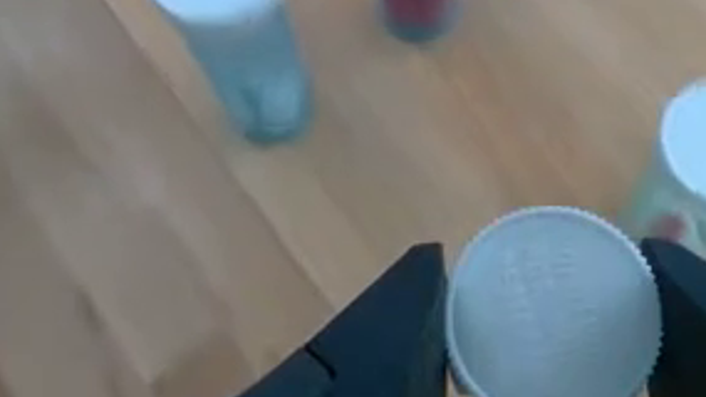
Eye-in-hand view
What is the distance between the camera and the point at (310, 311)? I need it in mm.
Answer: 354 millimetres
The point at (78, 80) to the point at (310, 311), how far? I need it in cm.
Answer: 16.5 centimetres
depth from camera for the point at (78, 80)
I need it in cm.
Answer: 40.8 centimetres
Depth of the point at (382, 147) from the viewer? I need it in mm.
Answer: 216 millimetres
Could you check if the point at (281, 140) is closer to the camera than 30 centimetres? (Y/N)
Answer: Y
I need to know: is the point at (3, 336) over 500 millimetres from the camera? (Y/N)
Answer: N
